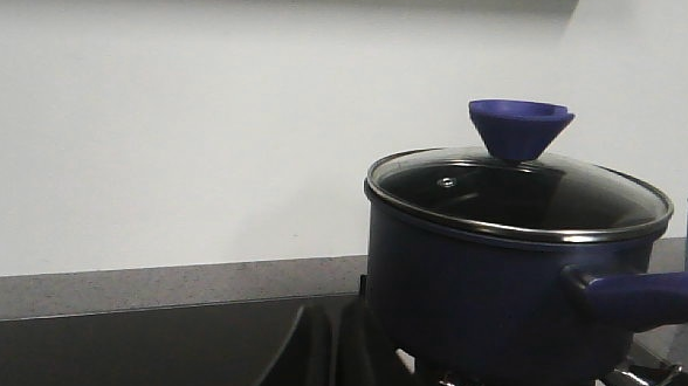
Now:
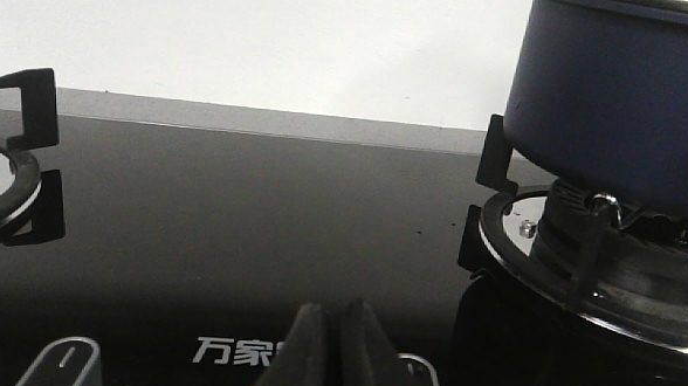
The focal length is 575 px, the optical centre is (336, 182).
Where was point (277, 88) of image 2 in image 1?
[168, 246]
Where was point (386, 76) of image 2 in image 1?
[272, 220]
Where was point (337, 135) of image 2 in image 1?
[230, 288]
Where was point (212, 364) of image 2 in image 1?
out of view
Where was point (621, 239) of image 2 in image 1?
out of view
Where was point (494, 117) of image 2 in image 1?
[363, 277]
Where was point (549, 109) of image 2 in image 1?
[396, 297]
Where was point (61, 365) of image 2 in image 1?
out of view
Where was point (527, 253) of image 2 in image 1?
out of view
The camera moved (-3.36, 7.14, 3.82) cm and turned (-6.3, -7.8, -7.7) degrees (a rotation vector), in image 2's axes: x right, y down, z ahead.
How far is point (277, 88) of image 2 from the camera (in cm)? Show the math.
In image 1: (168, 246)
Lens distortion: small
With the camera's turn undone = (168, 246) rotated by (6.3, 7.8, 7.7) degrees = (248, 165)
Shift in y = 165 - 88 = 77 px
Pixels from centre = 165 - 182 = -17 px
Depth = (focal length × move down - pixels from centre × move ahead) / shift = (575 × 7.14 - (-17) × 3.82) / 77 = (4105.5 - (-64.94)) / 77 = 4170.44 / 77 = 54.2 cm
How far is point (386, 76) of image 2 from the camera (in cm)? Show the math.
In image 1: (272, 220)
Lens distortion: small
With the camera's turn undone = (272, 220) rotated by (6.3, 7.8, 7.7) degrees = (350, 153)
Shift in y = 153 - 76 = 77 px
Pixels from centre = 153 - 182 = -29 px
Depth = (focal length × move down - pixels from centre × move ahead) / shift = (575 × 7.14 - (-29) × 3.82) / 77 = (4105.5 - (-110.78)) / 77 = 4216.28 / 77 = 54.8 cm
